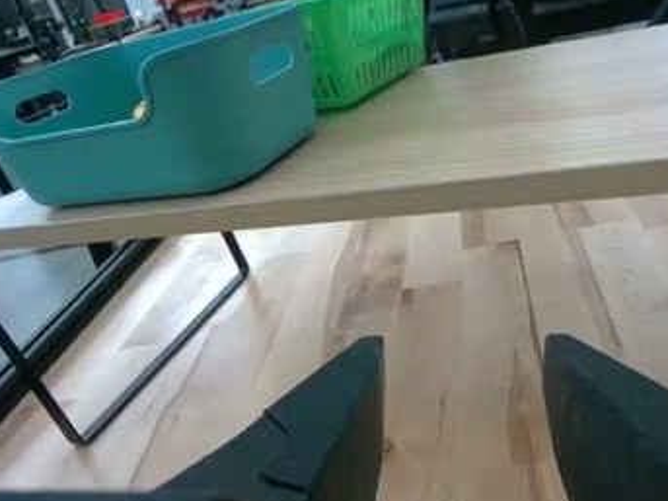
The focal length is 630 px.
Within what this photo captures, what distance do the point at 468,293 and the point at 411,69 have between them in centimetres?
14.6

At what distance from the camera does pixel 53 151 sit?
11.73 inches

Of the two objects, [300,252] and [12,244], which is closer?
[12,244]

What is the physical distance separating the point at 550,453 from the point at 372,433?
0.690ft

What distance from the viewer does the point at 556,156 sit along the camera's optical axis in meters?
0.208

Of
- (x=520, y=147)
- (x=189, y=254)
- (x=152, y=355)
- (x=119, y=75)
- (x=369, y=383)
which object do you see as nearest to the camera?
(x=369, y=383)

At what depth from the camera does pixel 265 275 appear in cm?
52.1

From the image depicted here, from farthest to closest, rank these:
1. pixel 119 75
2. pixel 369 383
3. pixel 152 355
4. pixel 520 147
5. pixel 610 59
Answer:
pixel 152 355
pixel 119 75
pixel 610 59
pixel 520 147
pixel 369 383

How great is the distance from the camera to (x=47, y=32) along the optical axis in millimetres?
3363

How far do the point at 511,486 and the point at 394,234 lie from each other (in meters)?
0.284

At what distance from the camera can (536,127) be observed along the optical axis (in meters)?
0.234

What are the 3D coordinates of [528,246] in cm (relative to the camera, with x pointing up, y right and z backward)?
(0.3, 14.1, -44.3)

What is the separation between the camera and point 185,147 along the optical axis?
0.269 metres

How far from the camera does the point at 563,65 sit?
296 mm

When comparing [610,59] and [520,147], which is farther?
[610,59]

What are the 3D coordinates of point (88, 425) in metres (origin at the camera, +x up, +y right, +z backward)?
(-0.111, -0.153, -0.420)

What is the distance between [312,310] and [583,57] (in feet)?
0.813

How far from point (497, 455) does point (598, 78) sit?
0.172 meters

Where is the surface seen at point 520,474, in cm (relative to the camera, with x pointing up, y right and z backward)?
(-9.5, 7.9, -26.0)

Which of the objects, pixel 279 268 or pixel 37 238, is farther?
pixel 279 268

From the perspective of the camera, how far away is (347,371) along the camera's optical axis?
0.089 meters

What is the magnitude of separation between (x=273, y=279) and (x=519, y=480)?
0.958 feet

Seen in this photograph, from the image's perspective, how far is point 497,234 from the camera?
470mm
